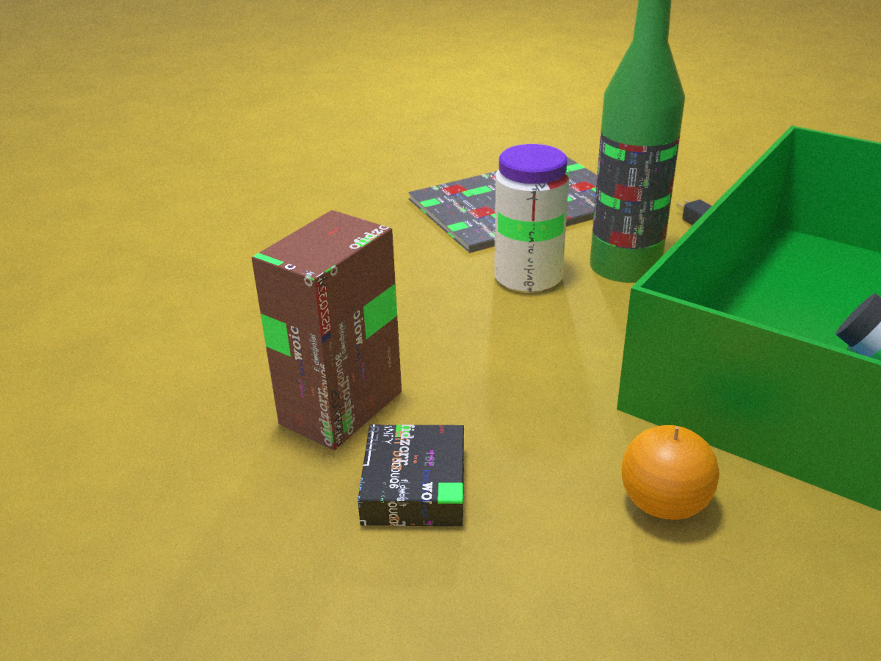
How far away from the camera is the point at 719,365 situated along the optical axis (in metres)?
0.66

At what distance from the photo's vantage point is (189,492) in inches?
26.36

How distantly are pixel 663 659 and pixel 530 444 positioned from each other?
210 millimetres

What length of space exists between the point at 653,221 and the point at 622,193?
1.75 inches

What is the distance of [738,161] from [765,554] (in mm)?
691

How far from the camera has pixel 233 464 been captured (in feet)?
2.28

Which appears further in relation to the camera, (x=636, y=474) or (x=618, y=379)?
(x=618, y=379)

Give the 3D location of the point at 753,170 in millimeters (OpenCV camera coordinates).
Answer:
(303, -154, 848)

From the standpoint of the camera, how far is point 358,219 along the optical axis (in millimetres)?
689

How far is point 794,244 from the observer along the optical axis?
964 mm

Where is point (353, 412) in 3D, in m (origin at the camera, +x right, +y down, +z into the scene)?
(-0.070, 0.066, 0.710)

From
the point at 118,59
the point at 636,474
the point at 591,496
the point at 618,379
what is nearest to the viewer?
the point at 636,474

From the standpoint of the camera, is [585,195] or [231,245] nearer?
[231,245]

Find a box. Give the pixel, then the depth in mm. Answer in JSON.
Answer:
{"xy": [330, 325], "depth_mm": 648}

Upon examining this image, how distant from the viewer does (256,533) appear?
24.93 inches

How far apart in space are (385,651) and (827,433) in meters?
0.35

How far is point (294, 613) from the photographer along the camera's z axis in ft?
1.89

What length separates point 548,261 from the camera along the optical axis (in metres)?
0.88
